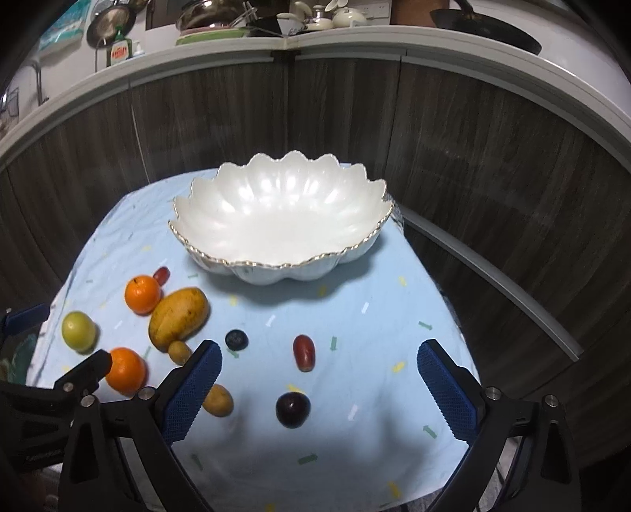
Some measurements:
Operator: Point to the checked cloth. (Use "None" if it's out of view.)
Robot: None
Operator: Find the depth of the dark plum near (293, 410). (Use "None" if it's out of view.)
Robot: The camera sees the dark plum near (293, 410) at a depth of 15 centimeters.
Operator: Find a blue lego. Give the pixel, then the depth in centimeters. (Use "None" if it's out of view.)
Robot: None
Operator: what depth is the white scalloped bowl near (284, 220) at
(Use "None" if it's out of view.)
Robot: In this image, the depth of the white scalloped bowl near (284, 220) is roughly 35 centimeters.
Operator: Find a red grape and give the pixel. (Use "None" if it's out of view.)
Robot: (303, 352)
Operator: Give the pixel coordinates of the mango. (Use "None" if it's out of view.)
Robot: (178, 318)
